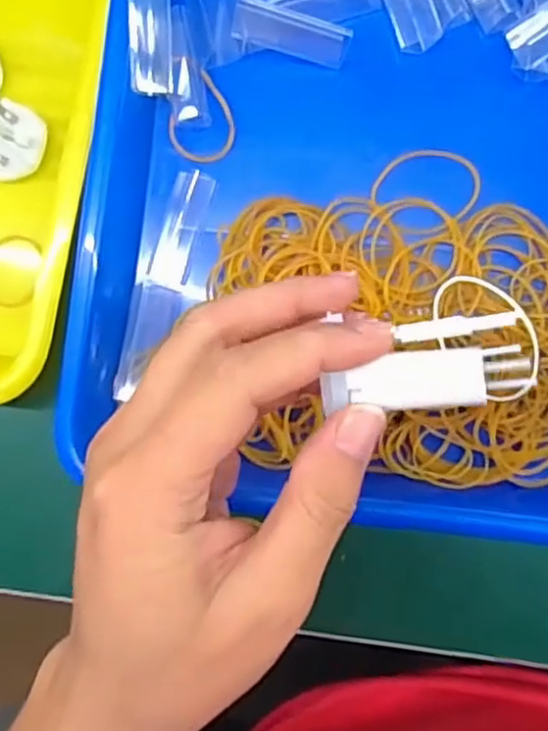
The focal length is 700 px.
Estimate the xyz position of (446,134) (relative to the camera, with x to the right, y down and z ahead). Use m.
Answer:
(0.086, -0.115, 0.328)

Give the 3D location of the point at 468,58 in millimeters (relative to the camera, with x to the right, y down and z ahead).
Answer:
(94, -150, 315)

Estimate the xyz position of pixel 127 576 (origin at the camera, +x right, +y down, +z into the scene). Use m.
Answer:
(-0.041, 0.059, 0.223)

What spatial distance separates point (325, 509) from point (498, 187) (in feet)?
0.614

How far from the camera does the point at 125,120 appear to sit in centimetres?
32.5

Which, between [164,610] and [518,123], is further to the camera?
[518,123]

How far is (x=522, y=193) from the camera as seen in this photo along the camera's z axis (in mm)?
320

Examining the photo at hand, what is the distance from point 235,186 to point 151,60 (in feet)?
0.229

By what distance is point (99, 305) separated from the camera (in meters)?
0.329

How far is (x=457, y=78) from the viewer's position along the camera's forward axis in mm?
319

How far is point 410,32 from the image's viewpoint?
1.021 ft

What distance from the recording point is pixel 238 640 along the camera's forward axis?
230 mm

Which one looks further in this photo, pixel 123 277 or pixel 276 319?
pixel 123 277

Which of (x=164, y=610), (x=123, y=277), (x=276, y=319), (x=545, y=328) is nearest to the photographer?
(x=164, y=610)

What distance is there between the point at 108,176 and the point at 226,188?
0.055 m

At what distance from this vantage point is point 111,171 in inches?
12.70

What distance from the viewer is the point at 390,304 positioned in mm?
311

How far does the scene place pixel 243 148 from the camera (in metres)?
0.334

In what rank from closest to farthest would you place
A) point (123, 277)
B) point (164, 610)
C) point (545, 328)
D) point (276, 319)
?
point (164, 610) < point (276, 319) < point (545, 328) < point (123, 277)

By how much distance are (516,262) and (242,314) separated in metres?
0.139

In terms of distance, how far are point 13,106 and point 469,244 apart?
226 mm

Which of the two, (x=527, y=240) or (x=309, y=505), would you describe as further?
(x=527, y=240)

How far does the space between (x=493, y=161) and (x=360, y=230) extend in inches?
3.03
